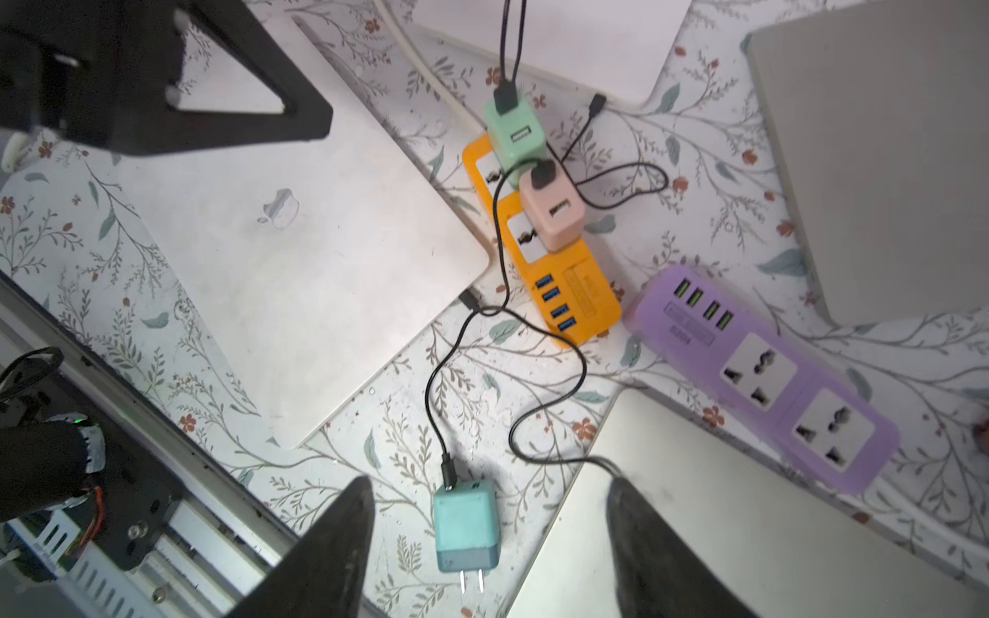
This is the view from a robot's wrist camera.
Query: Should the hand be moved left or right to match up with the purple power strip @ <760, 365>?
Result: right
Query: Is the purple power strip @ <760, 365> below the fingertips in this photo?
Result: no
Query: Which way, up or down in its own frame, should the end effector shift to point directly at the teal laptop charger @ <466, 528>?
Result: down
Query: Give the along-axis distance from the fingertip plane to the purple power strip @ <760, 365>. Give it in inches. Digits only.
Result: 4.6
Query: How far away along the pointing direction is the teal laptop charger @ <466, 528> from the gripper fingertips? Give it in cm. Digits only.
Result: 8.2
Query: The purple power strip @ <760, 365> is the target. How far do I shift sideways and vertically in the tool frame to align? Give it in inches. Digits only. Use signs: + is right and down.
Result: [6.6, 1.6]
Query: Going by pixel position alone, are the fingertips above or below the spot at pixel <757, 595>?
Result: above
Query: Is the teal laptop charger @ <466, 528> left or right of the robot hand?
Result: left
